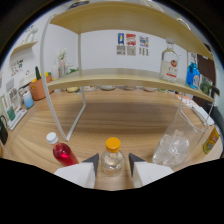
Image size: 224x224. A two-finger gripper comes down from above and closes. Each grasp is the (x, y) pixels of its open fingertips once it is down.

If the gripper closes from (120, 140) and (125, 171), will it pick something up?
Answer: Yes

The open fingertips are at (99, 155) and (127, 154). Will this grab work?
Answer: Yes

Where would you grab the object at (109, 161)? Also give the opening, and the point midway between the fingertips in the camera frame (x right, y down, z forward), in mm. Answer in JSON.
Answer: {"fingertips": [[98, 143], [127, 168]], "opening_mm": 63, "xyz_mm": [-1, 63, 118]}

